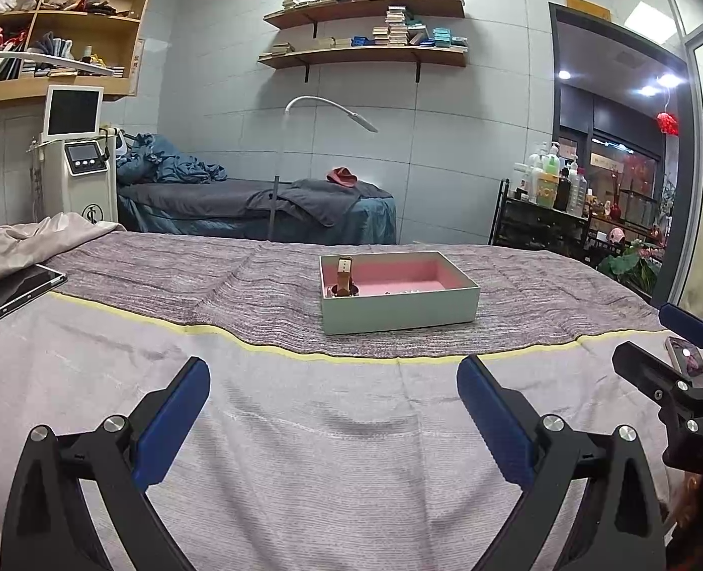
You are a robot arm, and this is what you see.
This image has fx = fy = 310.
Operator: The spot at pixel (x=240, y=150) and the spot at pixel (x=490, y=466): distance in centimetres? Return JSON.
Robot: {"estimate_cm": 222.8}
Operator: how about the spot at pixel (x=473, y=449), is it farther than 39 cm from the camera
Return JSON.
Robot: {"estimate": false}
Operator: Is the spot at pixel (x=191, y=60) farther from the camera than the spot at pixel (x=490, y=466)? Return JSON.
Robot: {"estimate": true}
Operator: What depth does the camera see the spot at pixel (x=112, y=60) at in centimetres? Return JSON.
Robot: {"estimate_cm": 102.0}
Operator: What's the range from the camera to the spot at pixel (x=496, y=482) in centimetres? Return JSON.
Robot: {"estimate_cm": 16.6}
Operator: Which is the far one, the spot at pixel (x=240, y=150) or the spot at pixel (x=375, y=17)? Return JSON.
Robot: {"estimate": "spot at pixel (x=240, y=150)"}
Operator: In the actual world, the spot at pixel (x=191, y=60) is how far from the spot at pixel (x=496, y=482) in centimetres? Return JSON.
Robot: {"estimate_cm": 300.5}
